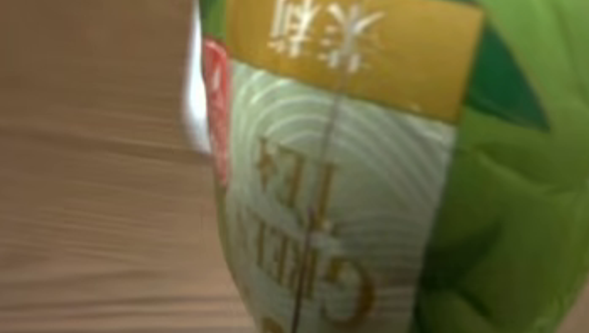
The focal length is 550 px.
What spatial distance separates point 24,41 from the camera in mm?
487

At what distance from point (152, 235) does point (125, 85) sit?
0.420ft

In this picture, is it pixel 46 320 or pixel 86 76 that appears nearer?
pixel 46 320

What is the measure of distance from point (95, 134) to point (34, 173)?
5.1 centimetres

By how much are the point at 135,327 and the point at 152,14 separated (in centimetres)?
25.5

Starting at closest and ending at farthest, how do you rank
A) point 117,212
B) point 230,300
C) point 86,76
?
point 230,300 < point 117,212 < point 86,76

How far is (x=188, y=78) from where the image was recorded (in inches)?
18.17

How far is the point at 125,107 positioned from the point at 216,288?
0.536ft

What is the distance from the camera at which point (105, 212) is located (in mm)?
426

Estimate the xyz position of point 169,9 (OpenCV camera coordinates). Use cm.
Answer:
(-10.2, -13.2, 48.8)

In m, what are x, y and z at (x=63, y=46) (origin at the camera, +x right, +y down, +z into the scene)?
(-0.184, -0.097, 0.482)

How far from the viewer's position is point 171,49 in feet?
1.552

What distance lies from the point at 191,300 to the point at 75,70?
212mm

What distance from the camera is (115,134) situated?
0.448m

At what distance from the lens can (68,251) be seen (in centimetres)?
41.7

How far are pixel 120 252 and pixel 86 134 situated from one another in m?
0.100

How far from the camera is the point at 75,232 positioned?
42.2 cm

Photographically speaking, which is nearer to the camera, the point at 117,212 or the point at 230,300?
the point at 230,300

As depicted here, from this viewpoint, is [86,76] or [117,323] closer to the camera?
[117,323]

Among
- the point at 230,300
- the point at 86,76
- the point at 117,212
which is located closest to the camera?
the point at 230,300

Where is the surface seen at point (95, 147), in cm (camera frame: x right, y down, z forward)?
(-14.8, -1.4, 44.5)

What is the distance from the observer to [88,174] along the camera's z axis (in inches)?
17.24

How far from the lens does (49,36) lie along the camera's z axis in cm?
48.7
